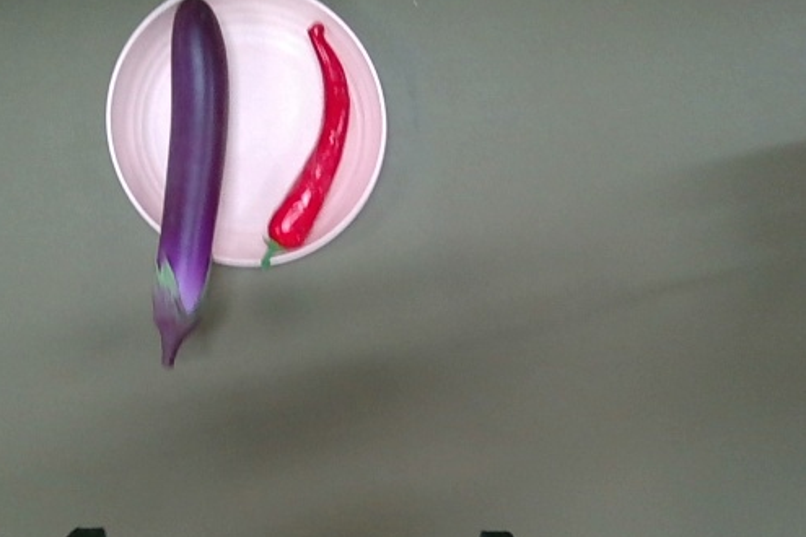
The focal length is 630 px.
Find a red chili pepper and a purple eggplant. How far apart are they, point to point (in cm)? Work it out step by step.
Red chili pepper: at (292, 223), depth ≈ 45.6 cm
Purple eggplant: at (191, 187), depth ≈ 42.9 cm
Offset in the image plane ≈ 7.0 cm
Depth offset = 45.6 − 42.9 = 2.7 cm
Straight-line distance = √(offset in the image plane² + depth offset²) = √(7.0² + 2.7²) = 7.5 cm
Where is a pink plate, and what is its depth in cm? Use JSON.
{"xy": [267, 17], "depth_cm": 45.2}
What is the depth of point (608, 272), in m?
0.502
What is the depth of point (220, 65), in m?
0.431
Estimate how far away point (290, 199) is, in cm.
45.5
